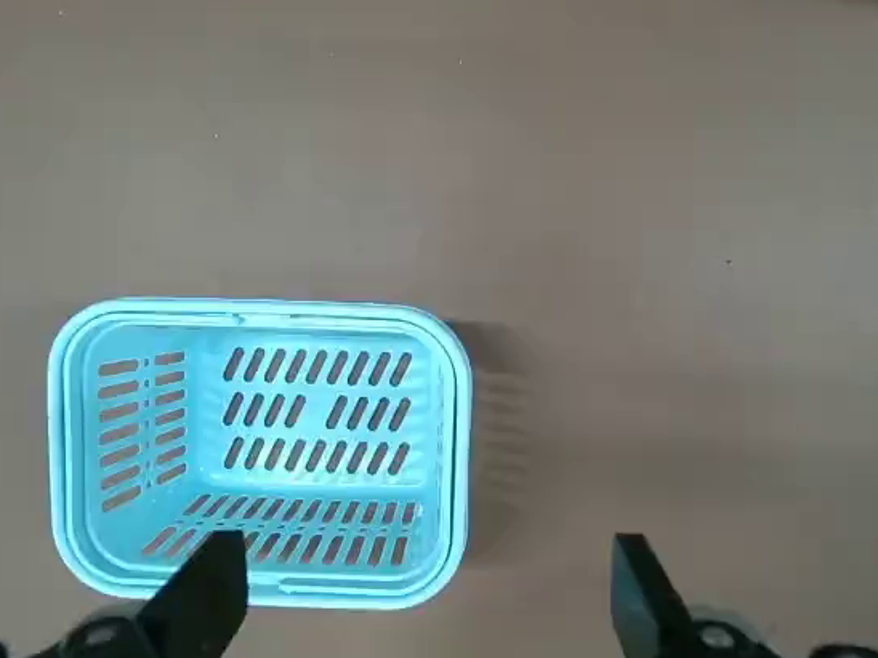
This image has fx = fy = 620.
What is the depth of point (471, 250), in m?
0.635
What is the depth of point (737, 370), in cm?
63.8
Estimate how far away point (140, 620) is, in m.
0.105
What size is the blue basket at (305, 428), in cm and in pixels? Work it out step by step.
Real size ~ 32.1 cm
Edge pixels: (49, 447), (467, 458)
Size in pixels = sqrt((467 - 49)**2 + (458 - 447)**2) = 418 px
